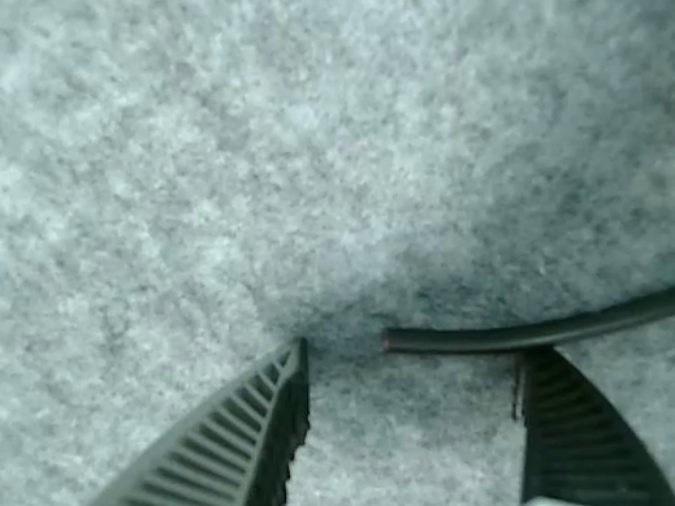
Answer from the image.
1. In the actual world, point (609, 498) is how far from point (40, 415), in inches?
6.1 in
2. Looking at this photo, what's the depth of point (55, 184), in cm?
14.4 cm
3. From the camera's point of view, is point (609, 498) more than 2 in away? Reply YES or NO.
YES
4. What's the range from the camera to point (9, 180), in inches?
5.7 in
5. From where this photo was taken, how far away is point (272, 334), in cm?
16.0 cm
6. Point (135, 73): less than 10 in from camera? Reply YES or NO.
YES
